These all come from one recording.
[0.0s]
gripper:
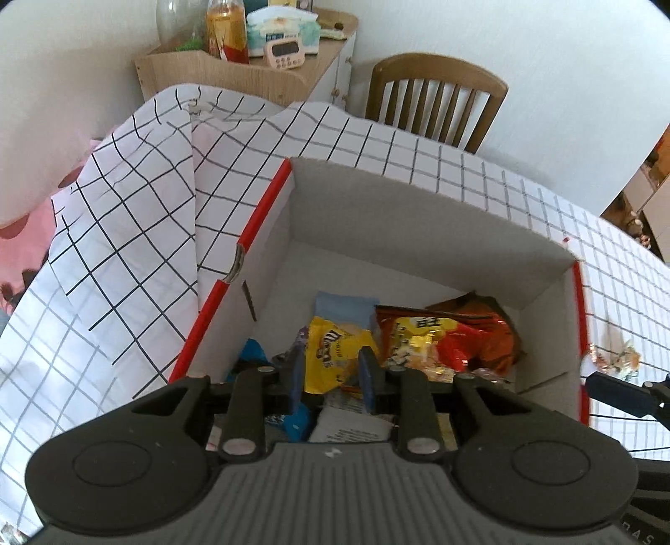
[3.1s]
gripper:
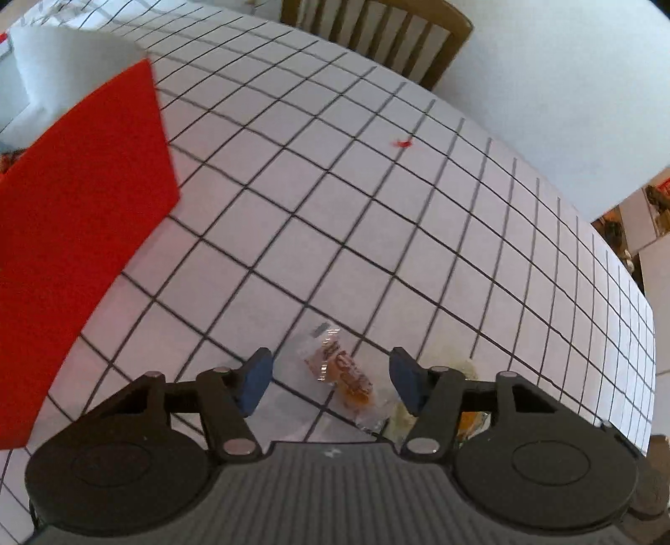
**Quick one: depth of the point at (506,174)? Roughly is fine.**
It's roughly 28 cm from the lens.

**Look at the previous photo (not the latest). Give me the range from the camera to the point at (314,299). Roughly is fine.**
Roughly 29 cm.

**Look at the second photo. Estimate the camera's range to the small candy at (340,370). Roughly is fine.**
Its depth is about 16 cm.

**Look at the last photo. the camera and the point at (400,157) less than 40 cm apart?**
yes

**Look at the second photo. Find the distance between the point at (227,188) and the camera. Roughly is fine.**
Estimated at 19 cm.

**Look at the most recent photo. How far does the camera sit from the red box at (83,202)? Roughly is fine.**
It's 10 cm away.

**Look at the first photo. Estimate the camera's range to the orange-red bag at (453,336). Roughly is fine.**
22 cm or so.

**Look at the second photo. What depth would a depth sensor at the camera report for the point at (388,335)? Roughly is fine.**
Maybe 19 cm.

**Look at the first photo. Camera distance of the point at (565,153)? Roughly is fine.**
Its depth is about 90 cm.

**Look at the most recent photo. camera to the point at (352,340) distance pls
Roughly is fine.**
It's roughly 18 cm from the lens.

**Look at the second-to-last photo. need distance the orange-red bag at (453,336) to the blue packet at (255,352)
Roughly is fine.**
Looks like 15 cm.

